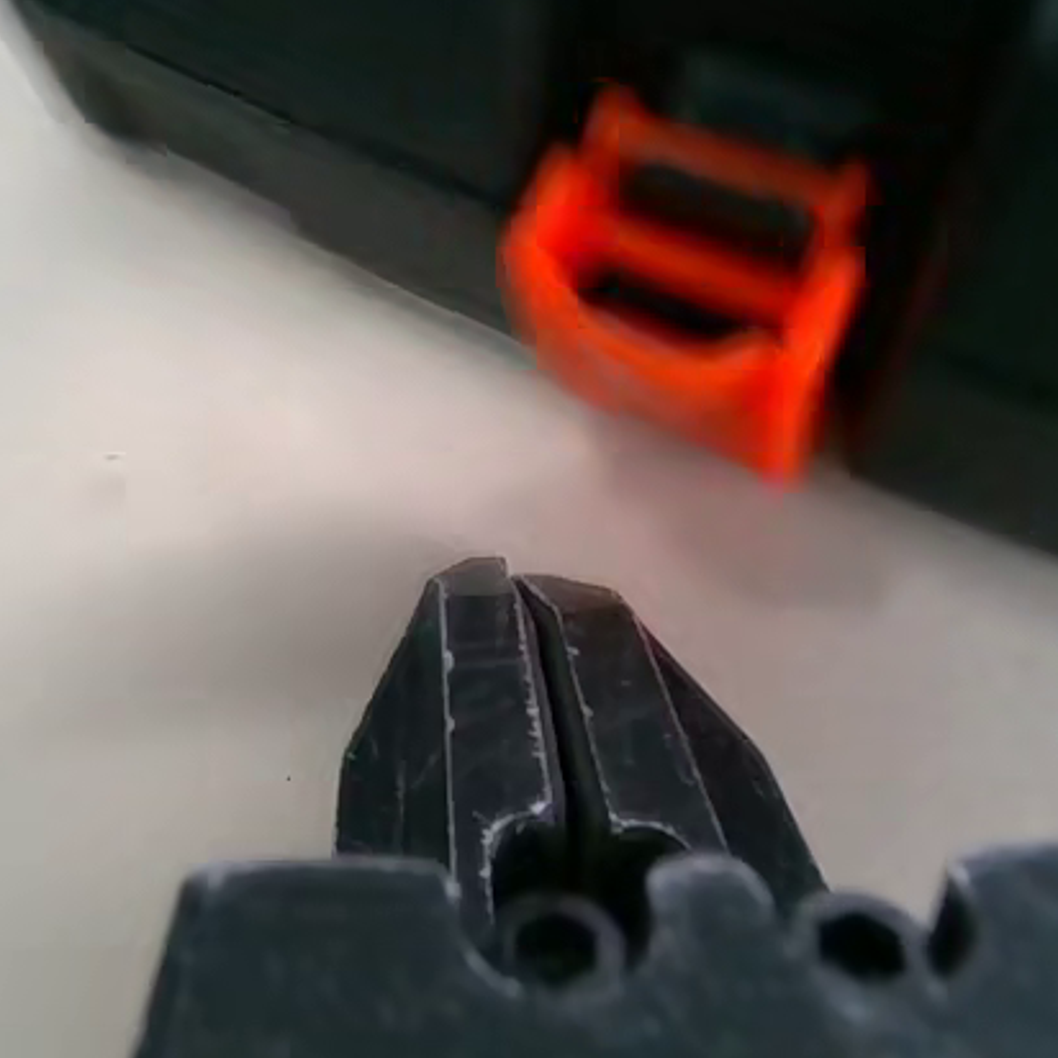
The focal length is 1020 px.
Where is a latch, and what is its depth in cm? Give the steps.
Location: (689, 281)
Edges: (634, 416), (722, 137)
Apparent size = √((722 - 634)² + (416 - 137)²) = 293 px
Actual size ≈ 2.6 cm
Distance = focal length · actual size / apparent size = 1020 · 2.6 / 293 = 9.1 cm
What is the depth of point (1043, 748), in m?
0.10
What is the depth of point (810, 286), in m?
0.09
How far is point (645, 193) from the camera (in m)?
0.09
